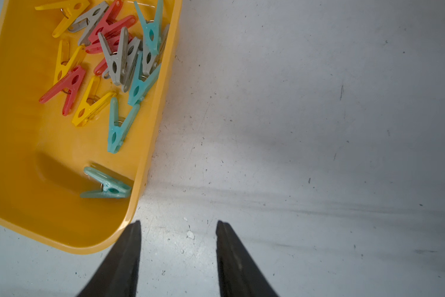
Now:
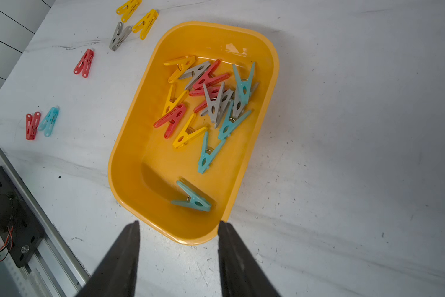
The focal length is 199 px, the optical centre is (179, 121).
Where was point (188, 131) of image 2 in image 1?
[91, 102]
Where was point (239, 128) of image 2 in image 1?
[154, 87]
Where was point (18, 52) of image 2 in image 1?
out of view
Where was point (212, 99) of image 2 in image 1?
[113, 53]
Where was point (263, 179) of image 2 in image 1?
[187, 145]
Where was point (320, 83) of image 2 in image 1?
[242, 18]
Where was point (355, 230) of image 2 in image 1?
[284, 182]
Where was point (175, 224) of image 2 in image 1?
[79, 225]
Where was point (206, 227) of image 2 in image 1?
[117, 221]
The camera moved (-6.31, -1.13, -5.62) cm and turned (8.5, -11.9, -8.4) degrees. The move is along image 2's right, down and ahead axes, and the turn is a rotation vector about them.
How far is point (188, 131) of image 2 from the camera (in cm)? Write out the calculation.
In image 1: (91, 102)
Lens distortion: small
Corrected for the turn = (91, 102) rotated by (-8.5, 11.9, 8.4) degrees = (139, 123)
Shift in x = 139 - 188 = -49 px
Pixels from centre = 139 - 179 = -40 px
Depth = (focal length * move right - pixels from centre * move ahead) / shift = (199 * (-6.31) - (-40) * (-5.62)) / (-49) = (-1255.69 - 224.8) / (-49) = -1480.49 / (-49) = 30.2 cm
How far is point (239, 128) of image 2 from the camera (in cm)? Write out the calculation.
In image 1: (154, 87)
Lens distortion: small
Corrected for the turn = (154, 87) rotated by (-8.5, 11.9, 8.4) degrees = (198, 117)
Shift in x = 198 - 239 = -41 px
Pixels from centre = 198 - 179 = 19 px
Depth = (focal length * move right - pixels from centre * move ahead) / shift = (199 * (-6.31) - 19 * (-5.62)) / (-41) = (-1255.69 - (-106.78)) / (-41) = -1148.91 / (-41) = 28.0 cm
